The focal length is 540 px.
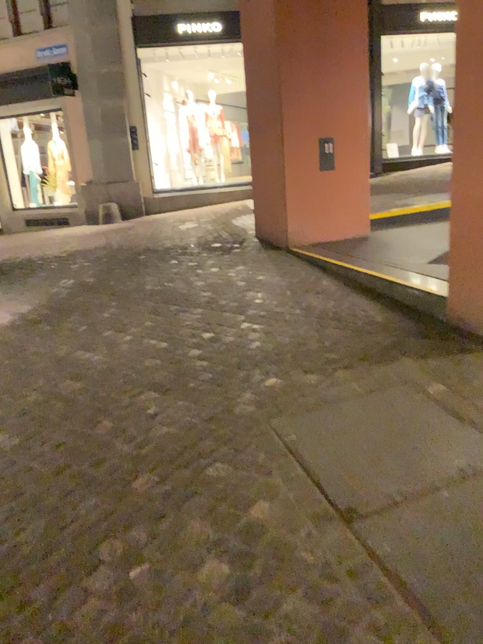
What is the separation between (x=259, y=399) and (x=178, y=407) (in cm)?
41

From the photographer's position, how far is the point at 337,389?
2.64 metres

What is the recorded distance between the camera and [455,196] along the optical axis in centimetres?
293

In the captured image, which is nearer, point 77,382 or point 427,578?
point 427,578

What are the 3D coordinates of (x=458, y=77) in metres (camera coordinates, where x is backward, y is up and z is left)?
(-2.78, 1.23, -1.13)

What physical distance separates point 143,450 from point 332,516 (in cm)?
93

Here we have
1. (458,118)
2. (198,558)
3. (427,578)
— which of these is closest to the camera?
(427,578)

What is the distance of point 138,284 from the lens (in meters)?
4.96

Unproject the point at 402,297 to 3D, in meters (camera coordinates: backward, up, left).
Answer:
(-3.62, 0.12, -1.09)

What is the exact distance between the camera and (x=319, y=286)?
4.18 metres

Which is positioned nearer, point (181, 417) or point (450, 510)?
point (450, 510)

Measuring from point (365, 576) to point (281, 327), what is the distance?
2.04 m

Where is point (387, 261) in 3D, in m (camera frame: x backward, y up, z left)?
(-4.38, 0.43, -1.20)

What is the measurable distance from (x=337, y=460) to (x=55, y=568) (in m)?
1.08

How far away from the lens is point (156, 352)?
135 inches

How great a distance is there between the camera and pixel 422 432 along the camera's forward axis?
2.20m

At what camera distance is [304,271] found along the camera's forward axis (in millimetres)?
4645

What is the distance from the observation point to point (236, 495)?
6.57 ft

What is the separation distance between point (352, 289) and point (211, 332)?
1.16m

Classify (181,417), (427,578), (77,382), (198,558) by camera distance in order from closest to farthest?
(427,578)
(198,558)
(181,417)
(77,382)

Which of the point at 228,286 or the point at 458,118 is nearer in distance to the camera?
the point at 458,118

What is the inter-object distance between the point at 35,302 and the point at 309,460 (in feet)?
11.6

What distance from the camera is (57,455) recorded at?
2453 millimetres
